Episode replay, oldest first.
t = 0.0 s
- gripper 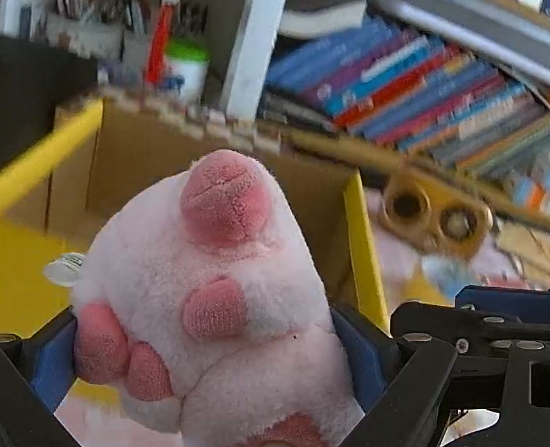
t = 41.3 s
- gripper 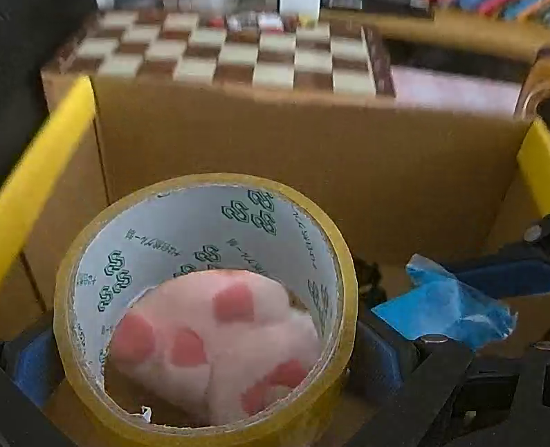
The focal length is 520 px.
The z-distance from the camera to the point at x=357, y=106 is 24 centimetres.
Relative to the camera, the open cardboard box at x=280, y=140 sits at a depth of 26 centimetres.
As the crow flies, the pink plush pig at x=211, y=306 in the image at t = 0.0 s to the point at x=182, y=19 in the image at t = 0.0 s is 83 centimetres.
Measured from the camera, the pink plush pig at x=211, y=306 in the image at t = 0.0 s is 11 centimetres away.
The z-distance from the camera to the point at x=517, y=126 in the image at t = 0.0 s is 78 centimetres.
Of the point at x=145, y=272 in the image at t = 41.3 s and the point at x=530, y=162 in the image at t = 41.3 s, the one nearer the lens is the point at x=145, y=272 in the image at t = 41.3 s.
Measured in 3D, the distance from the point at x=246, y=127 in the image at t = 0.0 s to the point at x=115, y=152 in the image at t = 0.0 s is 27 centimetres.
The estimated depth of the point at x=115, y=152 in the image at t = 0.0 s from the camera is 44 centimetres.
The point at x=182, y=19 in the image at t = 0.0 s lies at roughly 84 centimetres from the camera.
